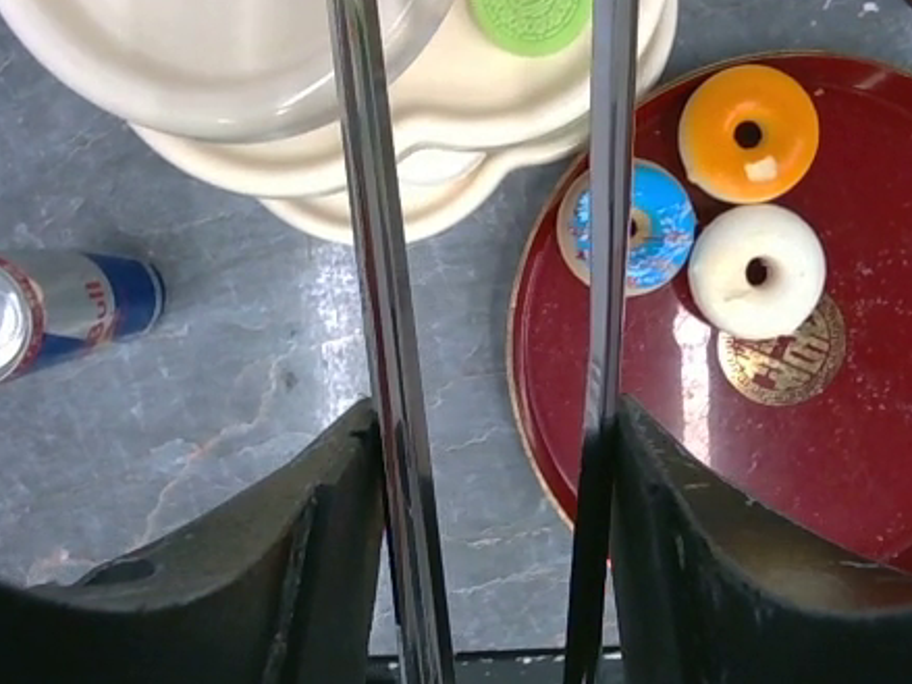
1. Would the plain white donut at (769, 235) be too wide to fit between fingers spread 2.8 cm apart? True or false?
True
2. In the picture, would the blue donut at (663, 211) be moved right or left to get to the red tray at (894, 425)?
Right
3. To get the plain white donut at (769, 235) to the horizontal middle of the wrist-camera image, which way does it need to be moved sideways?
Left
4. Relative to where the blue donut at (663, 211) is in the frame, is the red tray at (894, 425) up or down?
Down
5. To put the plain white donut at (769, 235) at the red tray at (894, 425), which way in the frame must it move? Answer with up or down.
Down
